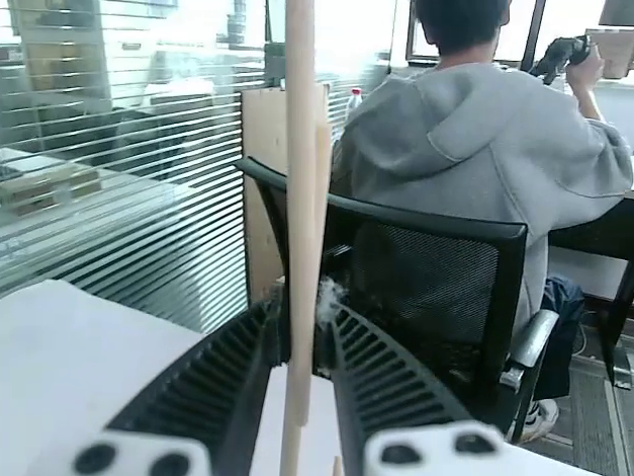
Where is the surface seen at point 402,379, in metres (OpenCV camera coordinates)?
(0.018, 0.029, 0.096)

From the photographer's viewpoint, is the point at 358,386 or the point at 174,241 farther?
the point at 174,241

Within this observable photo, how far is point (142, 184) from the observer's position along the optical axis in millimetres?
1053

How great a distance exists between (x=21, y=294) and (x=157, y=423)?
80.8 cm

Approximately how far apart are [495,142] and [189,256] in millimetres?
810

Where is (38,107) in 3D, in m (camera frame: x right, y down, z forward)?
(-0.511, -0.239, 0.838)

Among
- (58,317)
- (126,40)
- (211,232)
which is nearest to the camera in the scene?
(58,317)

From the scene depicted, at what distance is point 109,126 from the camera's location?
0.96 m

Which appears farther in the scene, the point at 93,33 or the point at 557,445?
the point at 557,445

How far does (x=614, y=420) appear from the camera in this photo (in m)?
1.54

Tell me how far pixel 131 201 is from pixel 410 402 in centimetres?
105.0

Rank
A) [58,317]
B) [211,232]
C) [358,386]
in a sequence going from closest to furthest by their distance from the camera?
[358,386], [58,317], [211,232]

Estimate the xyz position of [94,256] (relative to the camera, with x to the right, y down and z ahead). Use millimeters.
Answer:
(-472, 40, 973)

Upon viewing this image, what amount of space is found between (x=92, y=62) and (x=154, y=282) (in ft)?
1.67

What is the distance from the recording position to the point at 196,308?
49.73 inches

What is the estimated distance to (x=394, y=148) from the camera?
0.83m

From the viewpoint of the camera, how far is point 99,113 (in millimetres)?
939

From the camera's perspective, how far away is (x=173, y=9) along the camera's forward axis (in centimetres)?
104.8

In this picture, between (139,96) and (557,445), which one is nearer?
(139,96)

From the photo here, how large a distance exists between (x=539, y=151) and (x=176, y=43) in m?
0.83

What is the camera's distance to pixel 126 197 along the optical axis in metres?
1.02

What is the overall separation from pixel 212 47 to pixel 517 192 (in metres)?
0.84

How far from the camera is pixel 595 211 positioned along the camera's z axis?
0.80m
